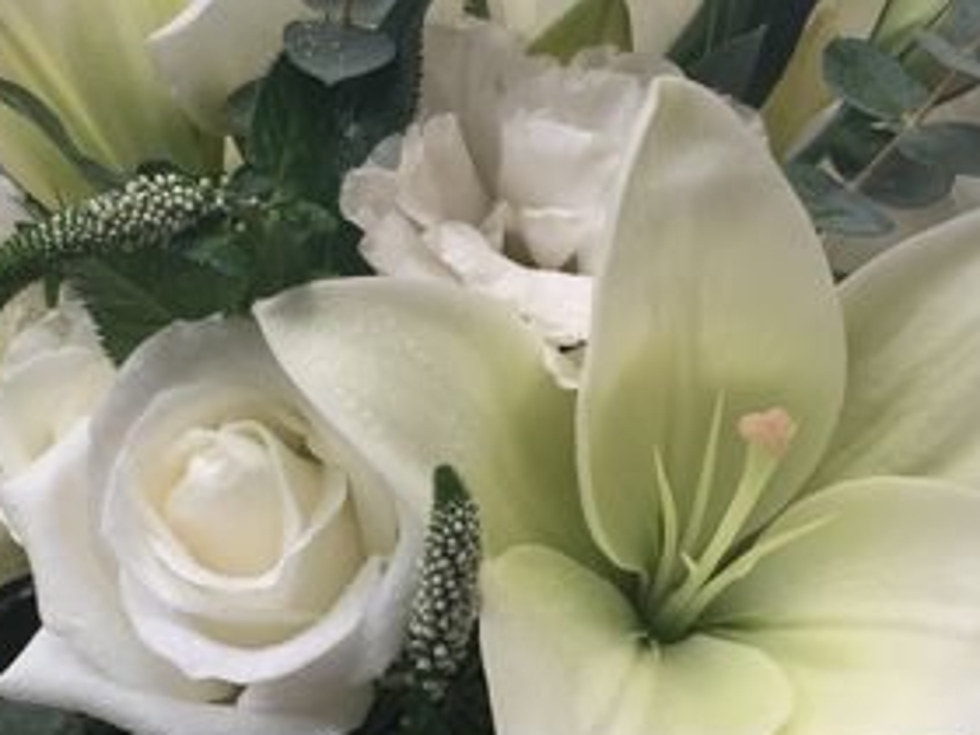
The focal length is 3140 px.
[request] What's the actual width across the lily petal @ (701, 330)?
[1] 2.6 inches
[2] 1.7 inches
[reply] [2] 1.7 inches
[request] I'm wondering how far the lily petal @ (701, 330) is from the white lily @ (764, 509).
[1] 1.6 inches
[2] 0.4 inches
[3] 0.8 inches
[reply] [1] 1.6 inches
